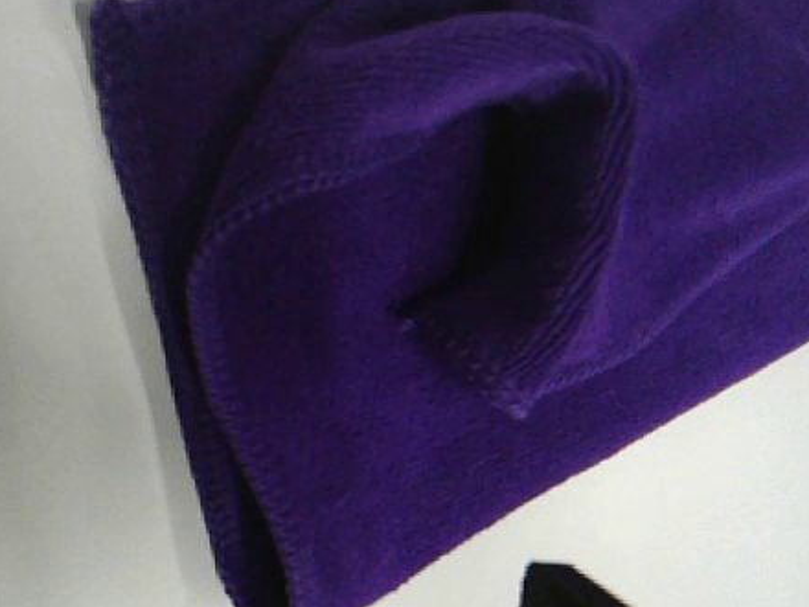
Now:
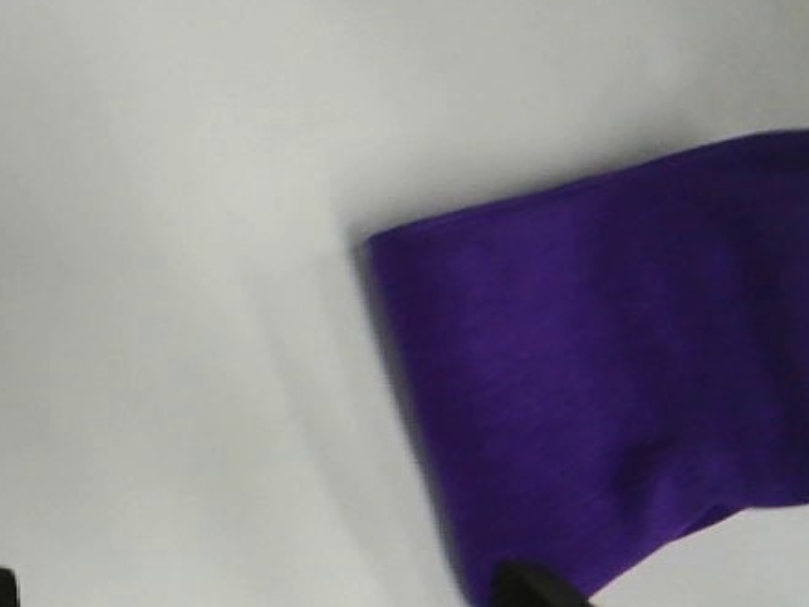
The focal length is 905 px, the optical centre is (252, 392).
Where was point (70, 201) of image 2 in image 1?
out of view
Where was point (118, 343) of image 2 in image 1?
out of view
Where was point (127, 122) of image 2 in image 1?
out of view
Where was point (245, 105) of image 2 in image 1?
out of view
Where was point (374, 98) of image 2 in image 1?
out of view
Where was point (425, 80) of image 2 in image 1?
out of view
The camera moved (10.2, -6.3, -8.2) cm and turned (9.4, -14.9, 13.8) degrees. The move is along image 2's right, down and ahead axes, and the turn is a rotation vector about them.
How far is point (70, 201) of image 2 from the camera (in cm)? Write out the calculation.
Match in image 1: out of view, so can't triangulate
Depth ~ 25.7 cm
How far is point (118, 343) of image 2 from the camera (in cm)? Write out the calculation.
Match in image 1: out of view, so can't triangulate
Depth ~ 25.7 cm
